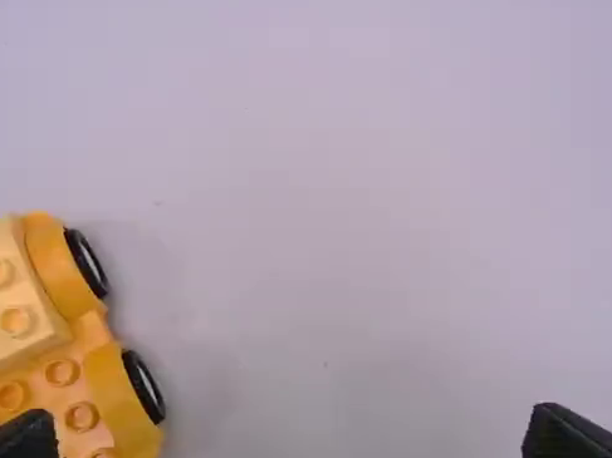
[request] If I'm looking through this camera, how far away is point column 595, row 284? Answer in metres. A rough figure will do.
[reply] 0.21 metres
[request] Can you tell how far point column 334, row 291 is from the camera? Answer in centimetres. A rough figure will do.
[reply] 20 centimetres
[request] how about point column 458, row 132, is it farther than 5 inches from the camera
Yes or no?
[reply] Yes
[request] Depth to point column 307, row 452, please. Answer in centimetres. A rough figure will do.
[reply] 18 centimetres
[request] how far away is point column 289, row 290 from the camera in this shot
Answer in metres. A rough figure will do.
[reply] 0.19 metres
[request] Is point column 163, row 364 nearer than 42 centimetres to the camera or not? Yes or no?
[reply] Yes
